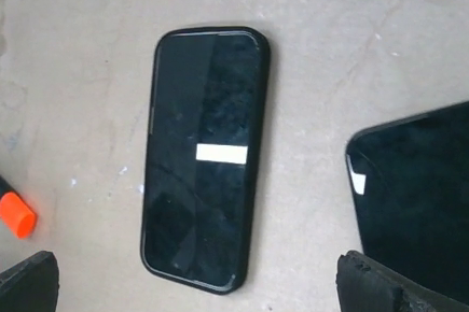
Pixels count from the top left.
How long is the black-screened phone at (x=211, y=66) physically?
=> 14.9 centimeters
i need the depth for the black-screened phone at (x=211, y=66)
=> 26.4 centimeters
